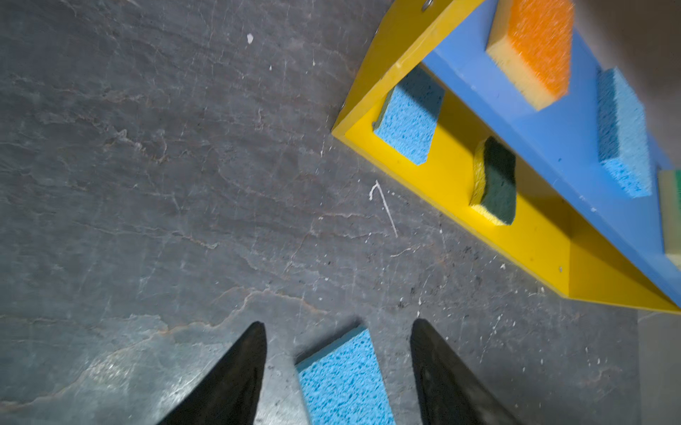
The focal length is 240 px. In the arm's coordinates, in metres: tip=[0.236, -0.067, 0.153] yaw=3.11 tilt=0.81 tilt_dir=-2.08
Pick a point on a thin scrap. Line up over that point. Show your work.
Thin scrap: at (386, 207)
Going straight down, the gripper lands at: (269, 296)
Offset right in the picture: about 0.135 m
Offset up in the picture: about 0.090 m
Picture right, in the arm's axes = (cos(yaw), sin(yaw)) = (cos(3.11), sin(3.11)) = (-1.000, 0.032)
Picture up, in the arm's axes = (-sin(yaw), cos(yaw)) = (-0.032, -1.000)
Move = offset right * picture right + offset up * picture up = 0.135 * (-1.000, 0.032) + 0.090 * (-0.032, -1.000) = (-0.138, -0.086) m
New position = tip + move = (0.236, -0.067) + (-0.138, -0.086) = (0.098, -0.153) m
Length of the move = sqrt((-0.138)^2 + (-0.086)^2) = 0.163 m
Lined up before moving (within 0.02 m)? 0.163 >= 0.02, so no
